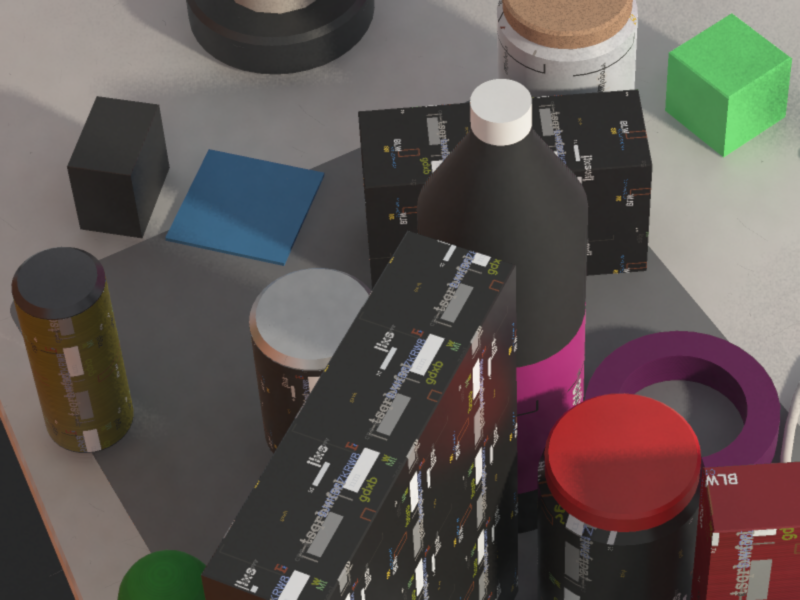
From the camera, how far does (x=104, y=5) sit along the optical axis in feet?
5.564

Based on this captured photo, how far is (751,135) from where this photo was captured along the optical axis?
5.198 ft

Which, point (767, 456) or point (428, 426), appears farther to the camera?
point (767, 456)

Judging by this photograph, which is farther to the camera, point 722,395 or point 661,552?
point 722,395

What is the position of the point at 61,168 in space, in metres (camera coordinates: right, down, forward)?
(-0.223, -0.086, 1.598)

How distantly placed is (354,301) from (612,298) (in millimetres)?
208

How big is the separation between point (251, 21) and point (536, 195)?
47.2cm

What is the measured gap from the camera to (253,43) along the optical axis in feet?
5.316

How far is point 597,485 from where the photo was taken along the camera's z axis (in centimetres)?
124.1

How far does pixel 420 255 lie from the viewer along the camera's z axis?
3.802 feet

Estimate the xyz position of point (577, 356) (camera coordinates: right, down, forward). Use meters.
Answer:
(0.096, 0.030, 1.309)

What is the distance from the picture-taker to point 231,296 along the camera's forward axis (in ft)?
4.989

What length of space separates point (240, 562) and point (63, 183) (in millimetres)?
590

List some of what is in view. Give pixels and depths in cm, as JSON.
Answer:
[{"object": "can", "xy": [73, 348], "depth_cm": 136.7}, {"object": "jar", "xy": [618, 502], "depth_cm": 123.4}]

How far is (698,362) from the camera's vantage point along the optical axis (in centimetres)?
144.7

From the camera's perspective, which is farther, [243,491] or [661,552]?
[243,491]

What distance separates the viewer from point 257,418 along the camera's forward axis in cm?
145.9

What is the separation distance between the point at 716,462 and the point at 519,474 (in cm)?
12.3
